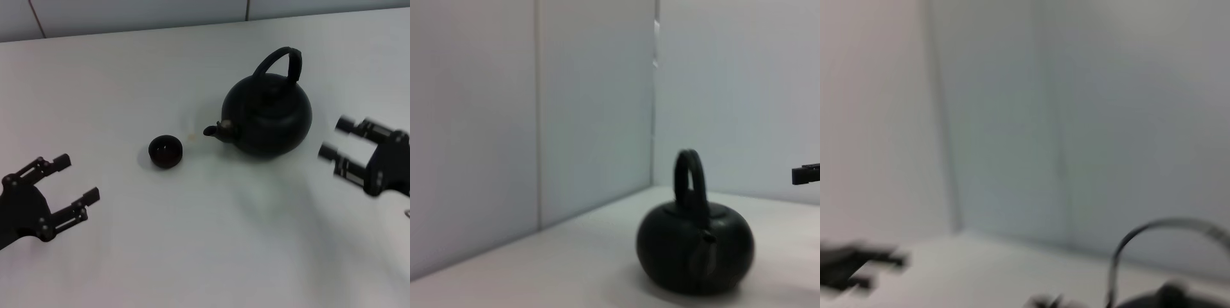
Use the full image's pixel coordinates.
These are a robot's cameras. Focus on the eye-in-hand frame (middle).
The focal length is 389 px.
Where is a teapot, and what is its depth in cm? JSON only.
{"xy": [695, 246], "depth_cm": 39.0}
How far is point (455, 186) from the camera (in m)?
0.508
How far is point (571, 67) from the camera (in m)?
0.667
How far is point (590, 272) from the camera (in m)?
0.505
